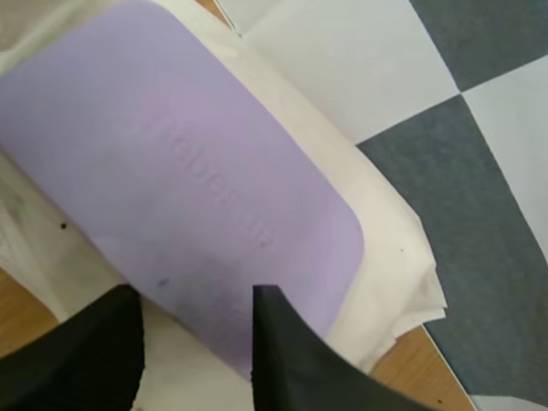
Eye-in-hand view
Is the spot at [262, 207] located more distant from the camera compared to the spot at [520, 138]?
No
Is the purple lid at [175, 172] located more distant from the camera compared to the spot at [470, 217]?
No
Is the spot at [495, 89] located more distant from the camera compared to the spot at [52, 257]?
Yes
